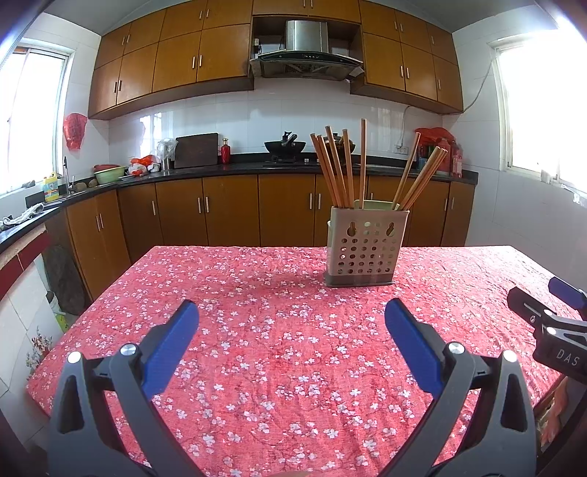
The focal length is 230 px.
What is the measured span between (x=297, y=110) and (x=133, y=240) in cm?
179.7

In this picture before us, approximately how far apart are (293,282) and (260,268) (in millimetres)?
83

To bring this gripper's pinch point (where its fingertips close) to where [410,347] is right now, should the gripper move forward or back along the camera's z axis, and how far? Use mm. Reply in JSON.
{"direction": "back", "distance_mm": 50}

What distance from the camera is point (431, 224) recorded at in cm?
165.8

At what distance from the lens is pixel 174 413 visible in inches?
5.99

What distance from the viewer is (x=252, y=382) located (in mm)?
206

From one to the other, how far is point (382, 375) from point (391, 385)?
0.058 ft

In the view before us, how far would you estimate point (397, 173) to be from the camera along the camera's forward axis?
1484 mm

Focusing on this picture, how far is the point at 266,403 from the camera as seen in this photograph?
0.18 metres

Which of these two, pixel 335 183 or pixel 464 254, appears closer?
pixel 335 183

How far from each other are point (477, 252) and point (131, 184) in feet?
6.61

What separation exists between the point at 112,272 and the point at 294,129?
6.321ft

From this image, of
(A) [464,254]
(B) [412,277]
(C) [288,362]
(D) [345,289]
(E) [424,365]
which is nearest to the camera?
(E) [424,365]

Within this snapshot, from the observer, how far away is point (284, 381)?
0.689 ft

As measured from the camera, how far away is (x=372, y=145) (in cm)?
194.8

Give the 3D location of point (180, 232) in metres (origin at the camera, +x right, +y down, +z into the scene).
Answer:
(-0.822, -0.052, 1.511)

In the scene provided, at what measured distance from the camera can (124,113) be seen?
1549 mm

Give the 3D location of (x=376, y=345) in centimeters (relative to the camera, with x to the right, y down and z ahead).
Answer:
(10.9, 13.8, 25.7)

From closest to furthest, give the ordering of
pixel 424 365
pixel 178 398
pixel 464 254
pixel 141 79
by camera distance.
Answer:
1. pixel 424 365
2. pixel 178 398
3. pixel 464 254
4. pixel 141 79

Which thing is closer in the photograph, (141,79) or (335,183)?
(335,183)

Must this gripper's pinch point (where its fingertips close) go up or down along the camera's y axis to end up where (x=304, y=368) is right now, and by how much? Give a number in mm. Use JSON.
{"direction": "down", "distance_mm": 113}

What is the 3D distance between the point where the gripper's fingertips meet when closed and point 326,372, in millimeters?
153

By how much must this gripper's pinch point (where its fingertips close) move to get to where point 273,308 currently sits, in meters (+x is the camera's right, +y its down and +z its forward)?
(-0.030, 0.071, 0.205)

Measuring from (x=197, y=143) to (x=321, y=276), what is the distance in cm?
186.6

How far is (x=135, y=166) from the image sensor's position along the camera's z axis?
64.58 inches

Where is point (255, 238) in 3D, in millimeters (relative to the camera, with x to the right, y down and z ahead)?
(-267, -6, 1583)

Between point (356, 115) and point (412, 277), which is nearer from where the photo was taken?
point (412, 277)
